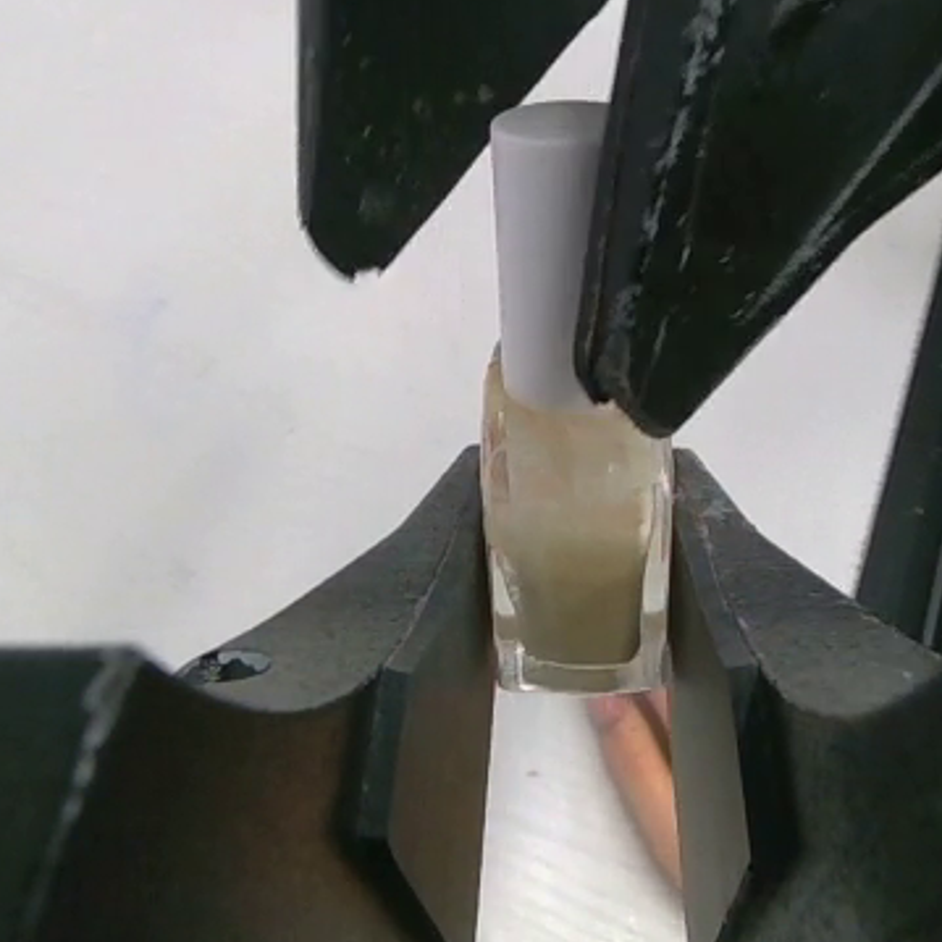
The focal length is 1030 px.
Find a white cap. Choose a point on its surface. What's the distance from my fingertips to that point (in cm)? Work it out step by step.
Where the fingertips would meet: pixel (582, 471), depth ≈ 14.9 cm
White cap: pixel (544, 145), depth ≈ 9.1 cm
Forward = object depth - fingertip depth = 9.1 - 14.9 = -5.8 cm
Right of the fingertips ≈ -0.3 cm
Down from the fingertips ≈ -3.5 cm
Distance = sqrt(forward^2 + right^2 + down^2) = sqrt((-5.8)^2 + (-0.3)^2 + (-3.5)^2) = 6.8 cm
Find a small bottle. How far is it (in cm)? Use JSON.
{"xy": [573, 478], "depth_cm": 10.8}
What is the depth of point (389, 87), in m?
0.121
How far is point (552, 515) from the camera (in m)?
0.108
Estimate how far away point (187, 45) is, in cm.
49.3
